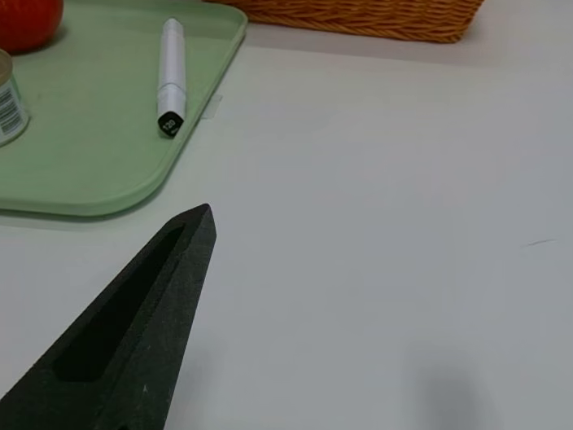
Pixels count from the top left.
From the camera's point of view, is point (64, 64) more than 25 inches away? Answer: Nope
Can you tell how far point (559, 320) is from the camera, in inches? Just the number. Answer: 8.6
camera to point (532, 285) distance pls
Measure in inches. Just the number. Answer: 9.2
